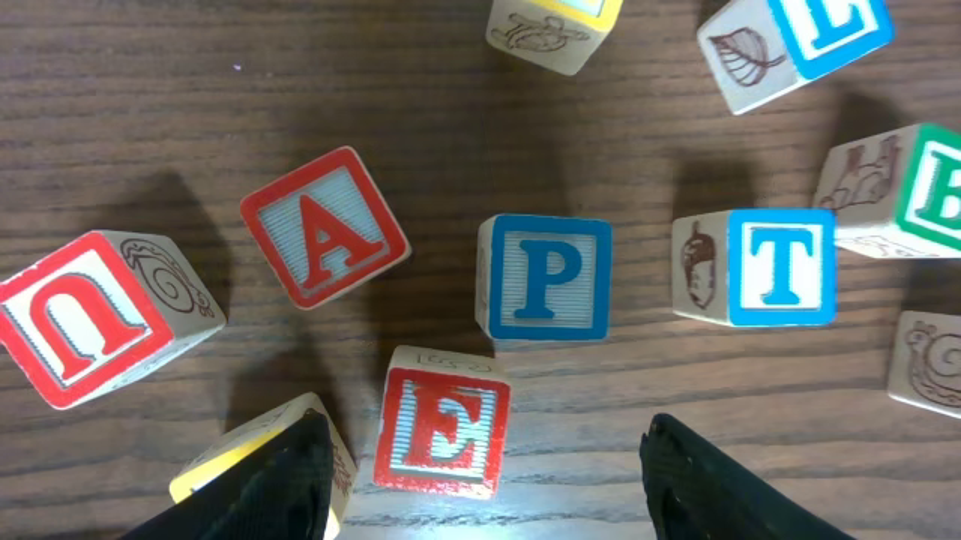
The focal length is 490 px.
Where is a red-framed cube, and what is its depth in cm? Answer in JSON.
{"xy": [445, 413], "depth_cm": 11.5}
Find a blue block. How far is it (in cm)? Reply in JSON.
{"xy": [548, 261], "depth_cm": 11.8}
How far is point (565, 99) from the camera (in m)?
0.148
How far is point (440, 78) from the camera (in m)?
0.144
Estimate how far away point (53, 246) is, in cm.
13.2
